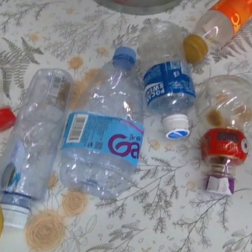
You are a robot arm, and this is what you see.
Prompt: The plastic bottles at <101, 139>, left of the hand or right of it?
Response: Left.

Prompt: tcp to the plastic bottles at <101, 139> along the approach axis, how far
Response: Approximately 19.3 centimetres.

